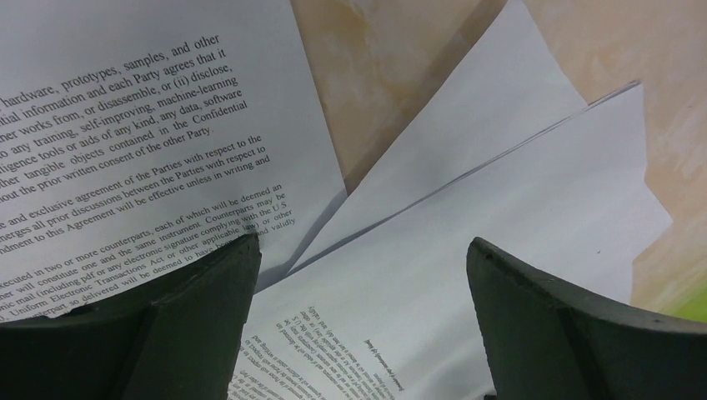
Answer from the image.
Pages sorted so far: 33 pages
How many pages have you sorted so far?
I have sorted 33 pages so far.

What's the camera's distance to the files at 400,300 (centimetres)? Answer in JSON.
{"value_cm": 19}

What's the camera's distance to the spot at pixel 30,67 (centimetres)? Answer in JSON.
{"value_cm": 10}

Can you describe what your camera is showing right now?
Two dark gripper fingers hover over several overlapping white sheets, some with printed text, on a tan surface with a bit of green at the right edge.

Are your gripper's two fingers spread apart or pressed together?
They are spread apart with a wide gap between them.

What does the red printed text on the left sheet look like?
The text is black, not red.

